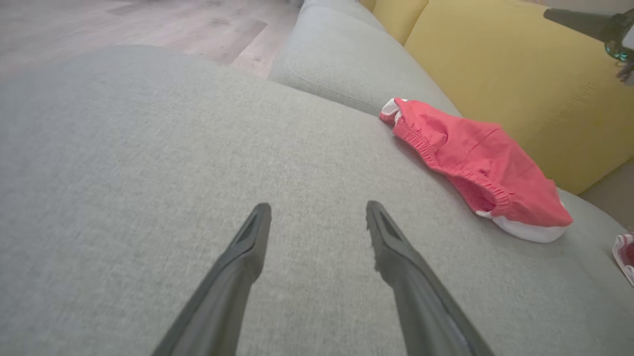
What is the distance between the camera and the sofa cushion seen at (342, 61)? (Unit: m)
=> It's 0.594 m away.
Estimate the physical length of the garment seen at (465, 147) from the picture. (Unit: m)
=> My estimate is 0.240 m.
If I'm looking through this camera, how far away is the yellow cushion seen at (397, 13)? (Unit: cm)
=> I'd say 156.4 cm.
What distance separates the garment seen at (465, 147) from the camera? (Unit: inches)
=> It's about 12.1 in away.
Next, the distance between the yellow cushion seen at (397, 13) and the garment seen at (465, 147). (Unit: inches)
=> It comes to 67.4 in.
